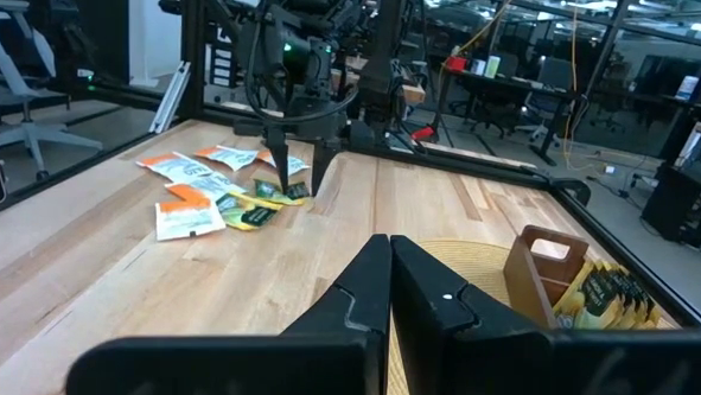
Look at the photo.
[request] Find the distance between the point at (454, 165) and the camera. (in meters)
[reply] 0.767 m
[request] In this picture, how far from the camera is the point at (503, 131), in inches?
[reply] 150.0 in
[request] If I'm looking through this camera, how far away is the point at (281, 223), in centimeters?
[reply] 46.5 cm
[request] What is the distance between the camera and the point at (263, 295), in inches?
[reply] 13.7 in
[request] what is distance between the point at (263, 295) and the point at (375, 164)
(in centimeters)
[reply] 41.7 cm
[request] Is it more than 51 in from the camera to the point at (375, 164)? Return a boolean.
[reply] false
